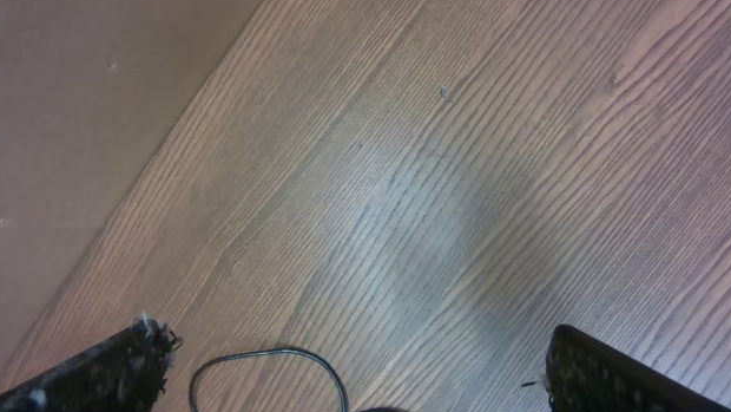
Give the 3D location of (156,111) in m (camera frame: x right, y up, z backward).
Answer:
(-0.244, 0.110, -0.441)

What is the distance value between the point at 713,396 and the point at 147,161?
2.096 ft

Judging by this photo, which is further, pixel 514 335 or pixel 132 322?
pixel 132 322

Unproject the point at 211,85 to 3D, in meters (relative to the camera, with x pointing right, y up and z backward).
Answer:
(-0.189, 0.148, -0.467)

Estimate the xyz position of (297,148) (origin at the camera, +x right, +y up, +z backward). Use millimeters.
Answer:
(-77, 66, -437)

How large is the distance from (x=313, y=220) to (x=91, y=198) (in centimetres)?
26.5

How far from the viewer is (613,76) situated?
37.7cm

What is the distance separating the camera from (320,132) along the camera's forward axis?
0.433m

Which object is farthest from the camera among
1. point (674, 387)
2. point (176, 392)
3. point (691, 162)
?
point (176, 392)

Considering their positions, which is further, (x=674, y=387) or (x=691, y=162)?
(x=691, y=162)

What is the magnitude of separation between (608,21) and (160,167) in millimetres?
526

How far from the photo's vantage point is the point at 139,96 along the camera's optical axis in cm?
41.1

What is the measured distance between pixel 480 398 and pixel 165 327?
0.363m

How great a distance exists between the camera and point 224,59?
46.6cm

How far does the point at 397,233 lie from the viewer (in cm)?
40.7

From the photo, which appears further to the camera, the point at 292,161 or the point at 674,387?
the point at 292,161

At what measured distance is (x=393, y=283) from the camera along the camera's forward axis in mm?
404

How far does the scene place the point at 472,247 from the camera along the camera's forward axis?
0.391 meters

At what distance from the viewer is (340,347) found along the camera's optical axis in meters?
0.410

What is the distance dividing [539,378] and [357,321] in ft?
0.609

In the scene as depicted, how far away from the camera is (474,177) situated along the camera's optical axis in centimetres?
39.6

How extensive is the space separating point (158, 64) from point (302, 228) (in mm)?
235

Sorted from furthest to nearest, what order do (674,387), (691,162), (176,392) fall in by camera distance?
(176,392), (691,162), (674,387)
